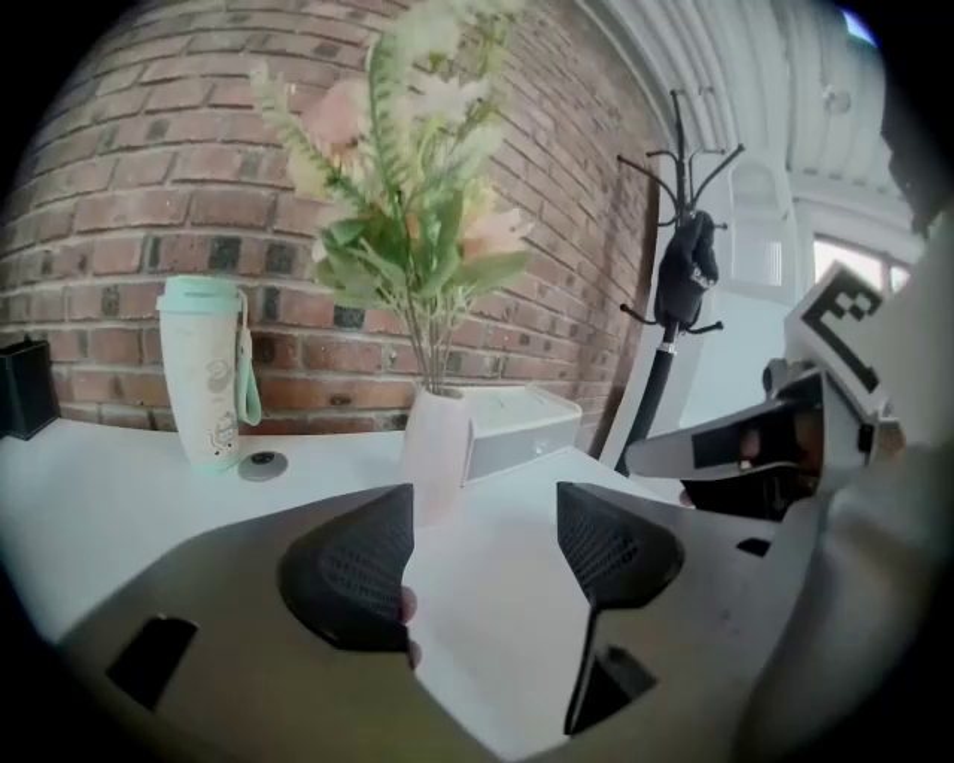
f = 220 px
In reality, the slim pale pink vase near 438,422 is 2 inches wide.
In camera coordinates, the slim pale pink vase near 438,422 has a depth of 6 inches.
